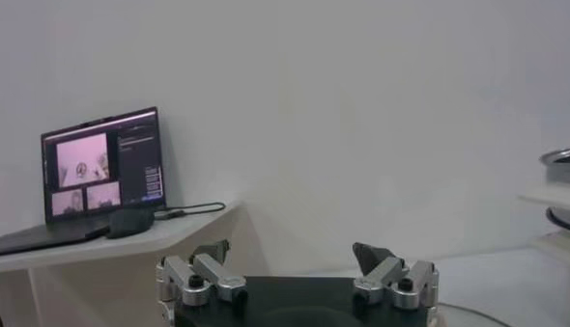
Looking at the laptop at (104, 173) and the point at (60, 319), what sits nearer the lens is the laptop at (104, 173).
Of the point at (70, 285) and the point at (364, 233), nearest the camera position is the point at (364, 233).
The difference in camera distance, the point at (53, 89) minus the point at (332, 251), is 12.6 centimetres.
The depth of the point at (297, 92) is 73.3 centimetres.
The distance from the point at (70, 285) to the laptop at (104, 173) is 38.0 centimetres.
